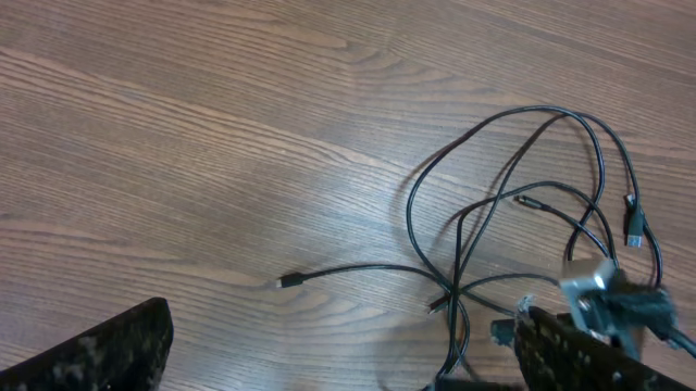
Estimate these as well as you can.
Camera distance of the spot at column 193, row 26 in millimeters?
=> 394 millimetres
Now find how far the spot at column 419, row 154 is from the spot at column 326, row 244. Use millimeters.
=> 147 millimetres
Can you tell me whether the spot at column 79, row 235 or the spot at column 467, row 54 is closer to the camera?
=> The spot at column 79, row 235
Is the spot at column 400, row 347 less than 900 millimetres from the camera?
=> Yes
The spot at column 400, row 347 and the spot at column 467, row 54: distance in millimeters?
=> 349 millimetres
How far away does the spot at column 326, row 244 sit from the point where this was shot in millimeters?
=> 388 millimetres
